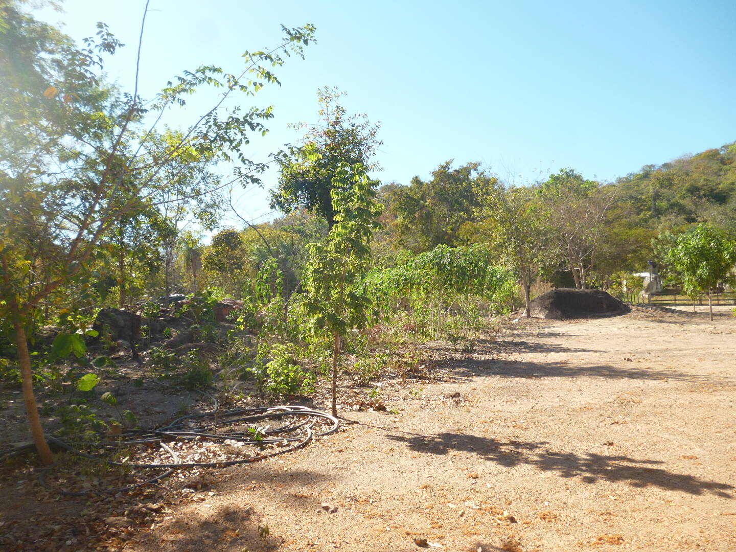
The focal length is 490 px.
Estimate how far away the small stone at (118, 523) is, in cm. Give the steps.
Endpoints: (104, 522), (132, 522)
True size ≈ 16.8 cm
Size in the image = 132 - 104 = 28 px
Distance from the camera = focal length * true size / size in the image = 490 * 16.8 / 28 = 294.0 cm
